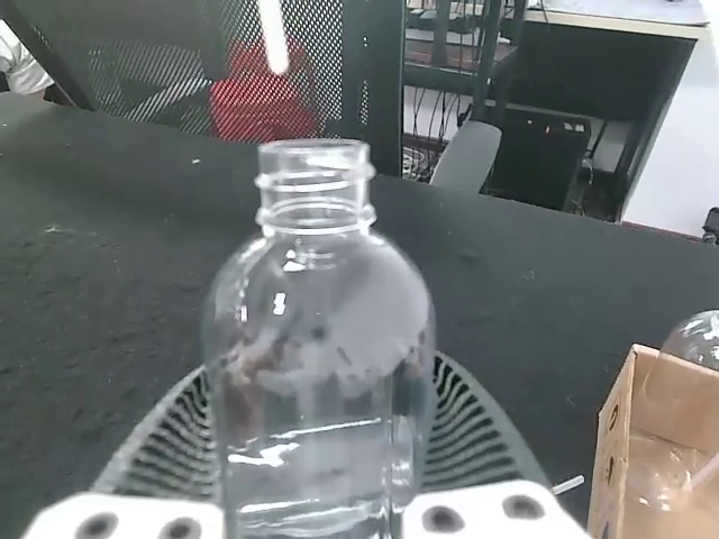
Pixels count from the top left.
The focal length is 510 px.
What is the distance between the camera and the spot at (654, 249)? About 35.4 cm.
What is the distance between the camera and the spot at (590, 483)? About 22.9 cm.
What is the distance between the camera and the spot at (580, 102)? About 164.6 cm.
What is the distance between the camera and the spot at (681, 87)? About 152.7 cm.
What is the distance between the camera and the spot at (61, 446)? About 24.5 cm.
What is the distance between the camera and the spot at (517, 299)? About 32.0 cm.
